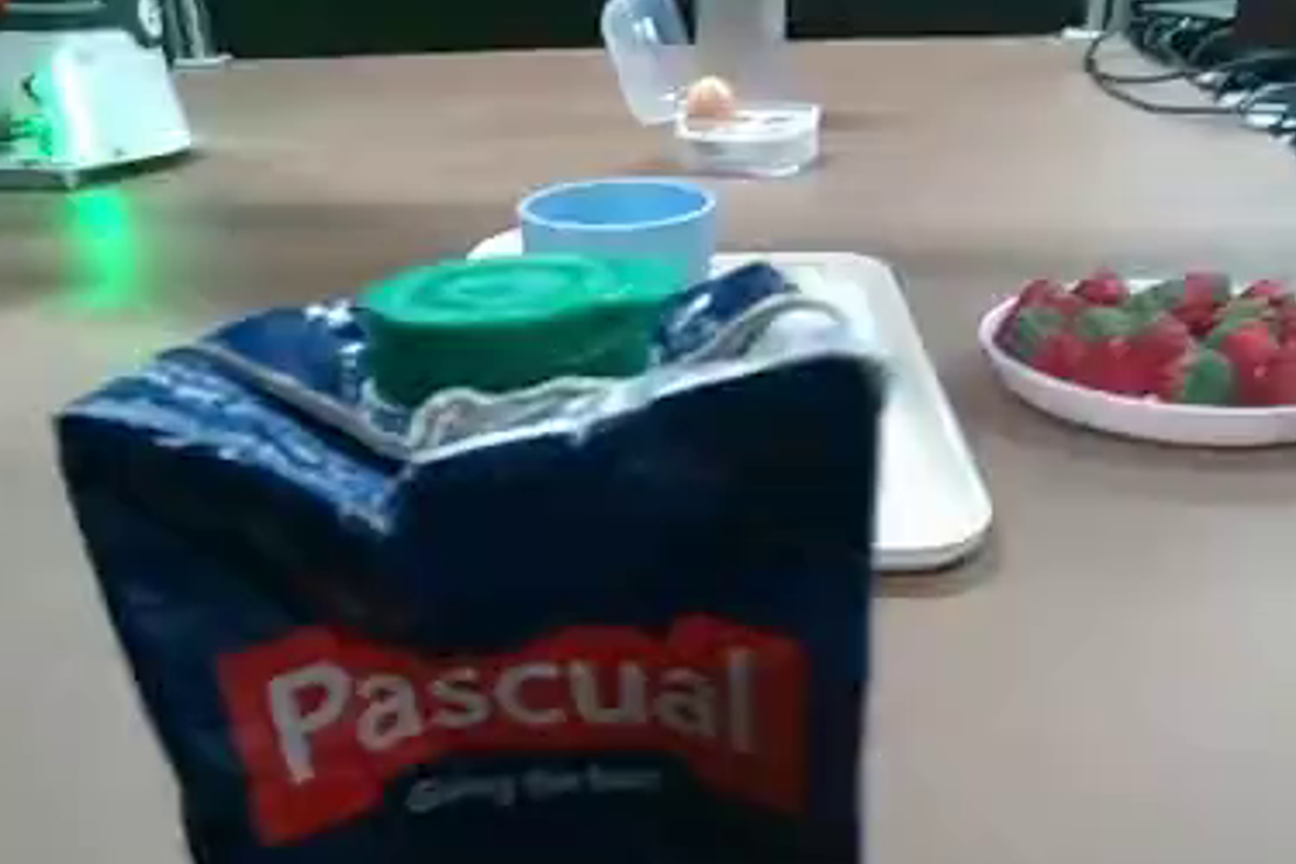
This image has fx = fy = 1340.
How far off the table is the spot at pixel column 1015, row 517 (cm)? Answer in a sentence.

Relative to the table, the height of the spot at pixel column 1015, row 517 is 0.0cm.

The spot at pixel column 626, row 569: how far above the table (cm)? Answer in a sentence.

Measured up from the table, the spot at pixel column 626, row 569 is at 18.4cm.

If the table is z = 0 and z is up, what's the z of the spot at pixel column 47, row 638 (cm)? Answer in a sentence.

Measured up from the table, the spot at pixel column 47, row 638 is at 0.0cm.

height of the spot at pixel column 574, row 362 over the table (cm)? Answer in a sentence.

Measured up from the table, the spot at pixel column 574, row 362 is at 19.0cm.

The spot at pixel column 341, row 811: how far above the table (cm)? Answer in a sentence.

Measured up from the table, the spot at pixel column 341, row 811 is at 16.0cm.

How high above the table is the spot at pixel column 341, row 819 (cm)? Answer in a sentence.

Measured up from the table, the spot at pixel column 341, row 819 is at 15.9cm.

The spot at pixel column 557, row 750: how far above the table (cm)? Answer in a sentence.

Relative to the table, the height of the spot at pixel column 557, row 750 is 16.6cm.

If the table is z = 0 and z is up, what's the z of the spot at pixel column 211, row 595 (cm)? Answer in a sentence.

The spot at pixel column 211, row 595 is 18.2cm above the table.

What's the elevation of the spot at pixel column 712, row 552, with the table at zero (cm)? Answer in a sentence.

Relative to the table, the height of the spot at pixel column 712, row 552 is 18.5cm.

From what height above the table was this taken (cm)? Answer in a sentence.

The camera is 23.6cm above the table.

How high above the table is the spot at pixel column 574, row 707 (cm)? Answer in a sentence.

Measured up from the table, the spot at pixel column 574, row 707 is at 17.0cm.

